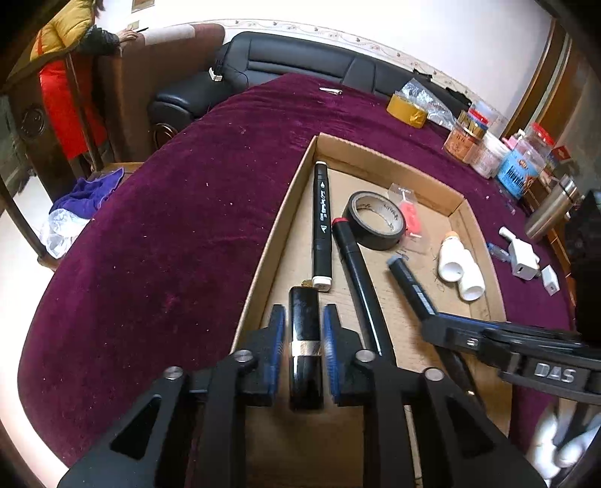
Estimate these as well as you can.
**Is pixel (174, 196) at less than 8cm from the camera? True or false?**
false

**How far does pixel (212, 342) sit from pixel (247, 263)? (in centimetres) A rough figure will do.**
6

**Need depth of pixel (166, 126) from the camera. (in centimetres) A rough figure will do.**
93

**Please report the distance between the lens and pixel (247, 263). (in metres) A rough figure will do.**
0.16

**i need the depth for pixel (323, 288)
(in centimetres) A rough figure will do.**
15

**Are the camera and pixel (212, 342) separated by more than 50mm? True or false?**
true

